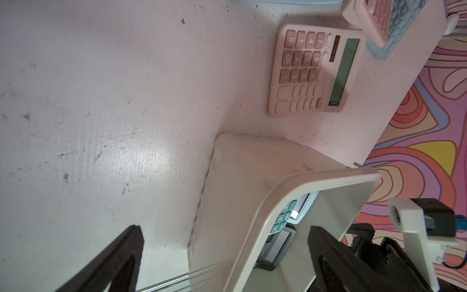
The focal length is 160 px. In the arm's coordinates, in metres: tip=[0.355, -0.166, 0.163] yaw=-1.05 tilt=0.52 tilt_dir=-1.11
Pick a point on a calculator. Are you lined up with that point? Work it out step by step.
Calculator: at (318, 54)
Where the gripper would land: (177, 135)
Offset right in the image: about 0.208 m
Offset up in the image: about 0.083 m
Image right, in the arm's axes = (cos(yaw), sin(yaw)) = (cos(-1.05), sin(-1.05)) = (0.498, -0.867)
Image up, in the arm's axes = (-sin(yaw), cos(yaw)) = (0.867, 0.498)
Move = offset right * image right + offset up * image up = 0.208 * (0.498, -0.867) + 0.083 * (0.867, 0.498) = (0.176, -0.139) m
New position = tip + move = (0.355, -0.166) + (0.176, -0.139) = (0.531, -0.305) m
Distance to move = sqrt(0.176^2 + (-0.139)^2) = 0.224 m
Lined up (within 0.02 m)? 0.224 >= 0.02, so no
